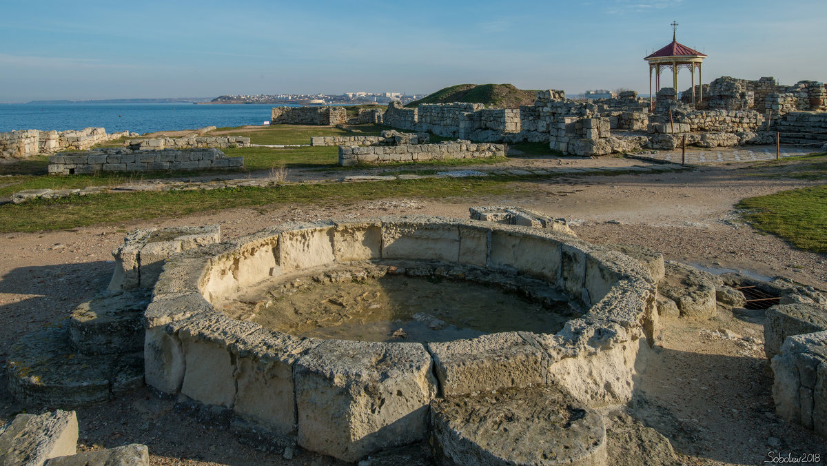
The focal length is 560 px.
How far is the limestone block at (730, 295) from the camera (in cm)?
634.8
